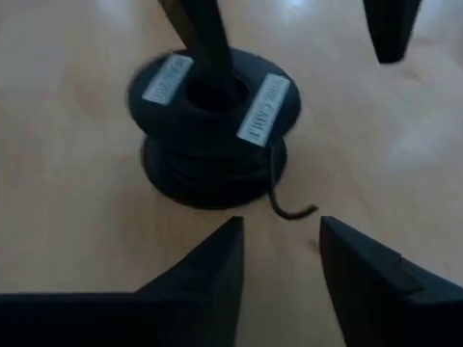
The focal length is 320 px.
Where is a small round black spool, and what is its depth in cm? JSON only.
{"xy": [190, 126], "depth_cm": 11.1}
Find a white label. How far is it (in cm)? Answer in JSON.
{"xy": [255, 129], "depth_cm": 11.3}
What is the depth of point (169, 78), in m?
0.12
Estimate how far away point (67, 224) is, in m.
0.12
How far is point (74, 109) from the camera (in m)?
0.16
